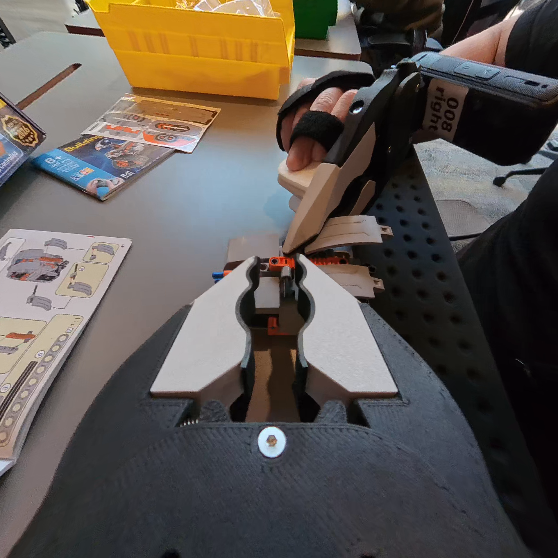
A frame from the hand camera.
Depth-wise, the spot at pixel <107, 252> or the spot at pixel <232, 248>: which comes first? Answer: spot at pixel <232, 248>
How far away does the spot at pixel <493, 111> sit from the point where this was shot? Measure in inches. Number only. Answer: 5.8
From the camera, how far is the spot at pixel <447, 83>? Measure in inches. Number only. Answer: 6.4
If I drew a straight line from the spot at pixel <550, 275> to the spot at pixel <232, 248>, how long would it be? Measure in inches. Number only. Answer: 9.6
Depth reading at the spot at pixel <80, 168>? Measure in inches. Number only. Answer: 11.5
